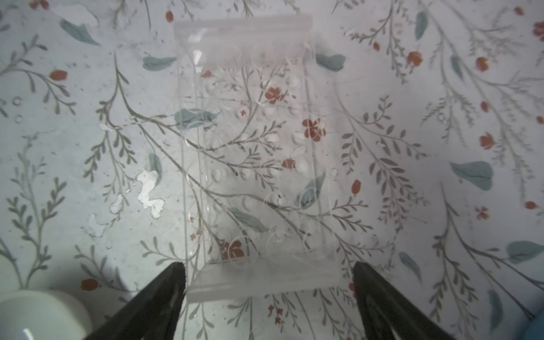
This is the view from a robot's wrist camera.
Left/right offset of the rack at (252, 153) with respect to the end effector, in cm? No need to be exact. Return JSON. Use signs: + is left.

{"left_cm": 1}

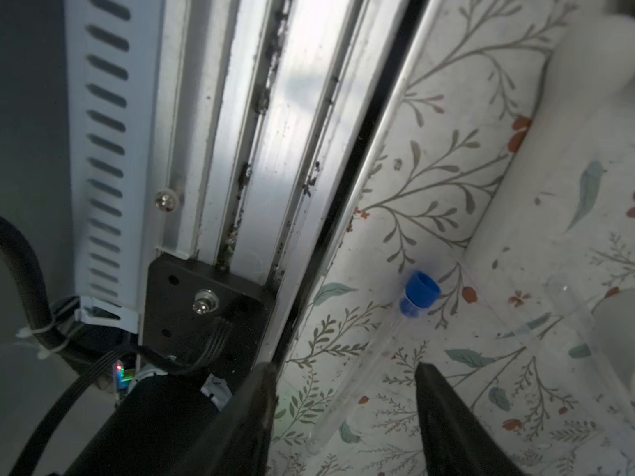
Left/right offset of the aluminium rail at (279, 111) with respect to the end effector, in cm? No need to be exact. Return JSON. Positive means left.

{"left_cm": 3}

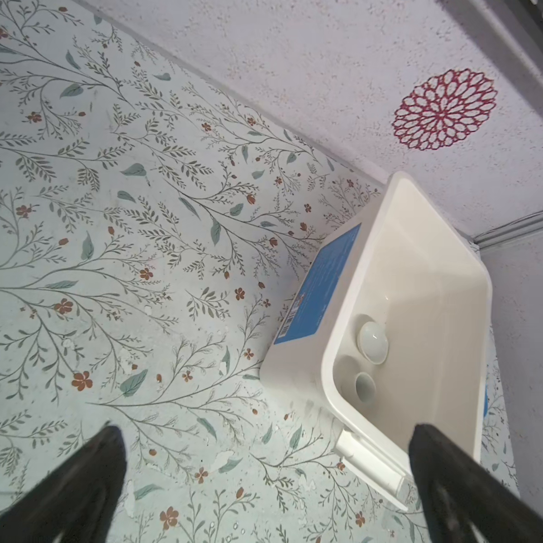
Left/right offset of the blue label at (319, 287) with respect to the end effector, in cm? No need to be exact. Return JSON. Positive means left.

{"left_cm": -7}

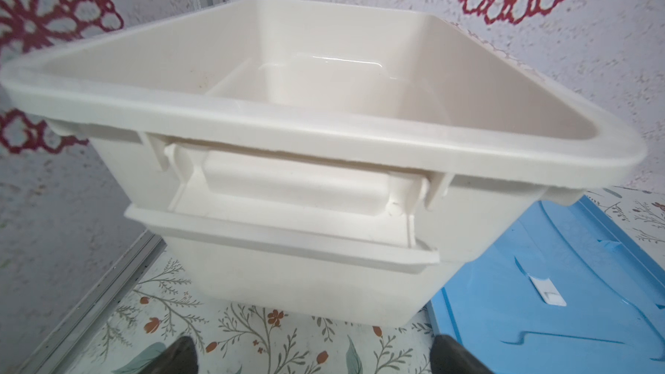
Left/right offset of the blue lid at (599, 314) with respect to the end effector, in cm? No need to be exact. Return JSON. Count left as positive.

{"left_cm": -26}

